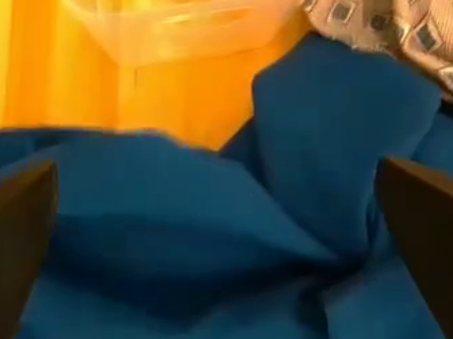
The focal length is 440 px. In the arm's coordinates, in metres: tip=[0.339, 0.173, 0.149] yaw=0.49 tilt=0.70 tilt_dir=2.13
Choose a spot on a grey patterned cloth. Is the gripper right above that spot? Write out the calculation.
Grey patterned cloth: pixel (400, 3)
Where the gripper would land: (224, 208)
Gap right in the picture ≈ 0.096 m
Gap up in the picture ≈ 0.110 m
Picture right, in the arm's axes = (cos(yaw), sin(yaw)) = (cos(0.49), sin(0.49)) = (0.882, 0.471)
Picture up, in the arm's axes = (-sin(yaw), cos(yaw)) = (-0.471, 0.882)
Move = gap right · picture right + gap up · picture up = 0.096 · (0.882, 0.471) + 0.110 · (-0.471, 0.882) = (0.033, 0.142) m
New position = tip + move = (0.339, 0.173) + (0.033, 0.142) = (0.372, 0.315) m
Length of the move = √(0.033² + 0.142²) = 0.146 m
Lined up (within 0.02 m)? 0.146 ≥ 0.02, so no
